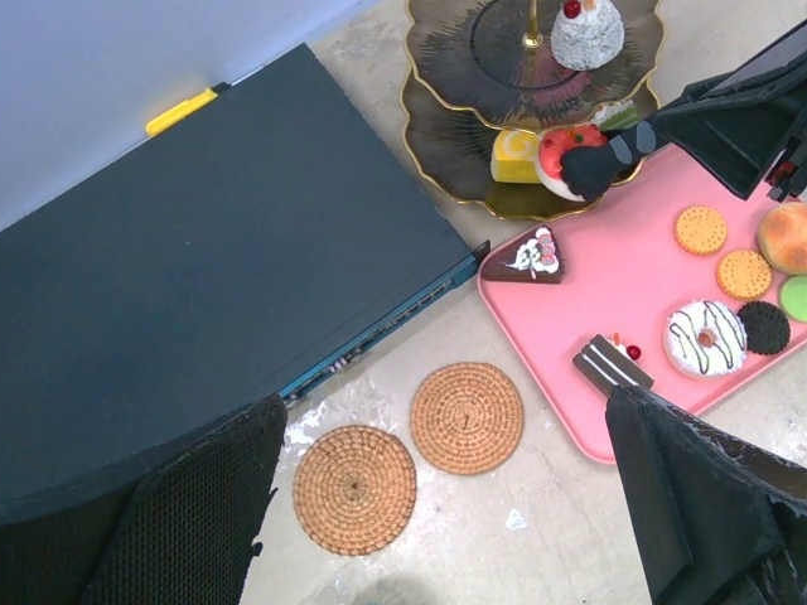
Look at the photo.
Q1. To spot the red cake located at <555, 151> near the end of an edge-to-edge sweep of the photo, should the sweep begin at the right or left edge?
A1. left

Q2. If the red cake located at <555, 151> slid a bit rightward in the camera's view, would the room between it and the gripper become larger or smaller?
A2. larger

Q3. Does a rightward nudge carry the pink tray located at <647, 271> toward the centre or away from the centre of the image?
A3. away from the centre

Q4. Sweeping across the image from its right edge, which of the donut located at <704, 338> or the yellow cake located at <515, 154> would the gripper draw level with first?
A4. the donut

Q5. Which would a vertical shutter slit moving right-to-left across the frame expose last, the yellow cake located at <515, 154> or the donut located at <704, 338>?
A5. the yellow cake

